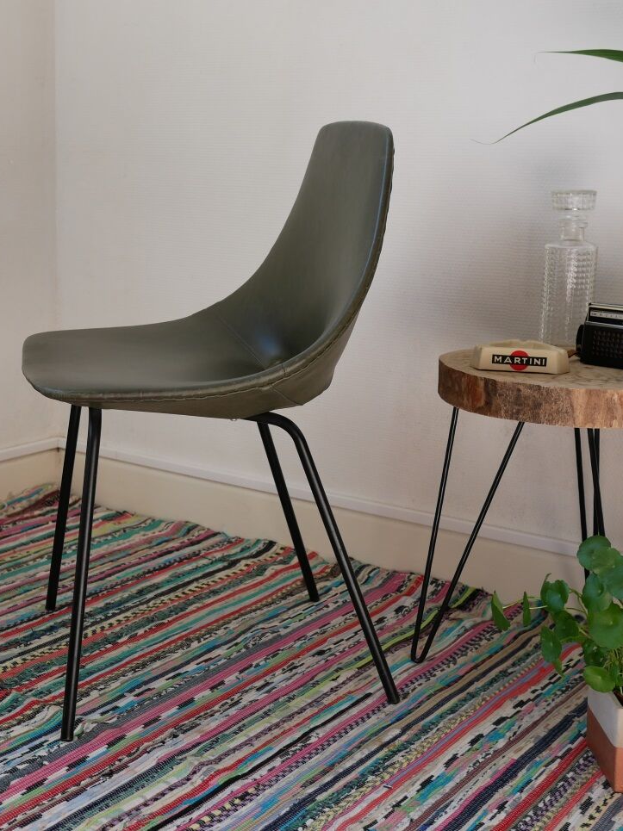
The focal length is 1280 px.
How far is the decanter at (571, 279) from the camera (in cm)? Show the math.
Edge pixels: (575, 189), (564, 347)
True size: about 24.3 cm
Size in pixels = sqrt((575 - 564)^2 + (347 - 189)^2) = 158 px
Distance = focal length * true size / size in pixels = 1280 * 24.3 / 158 = 196.9 cm
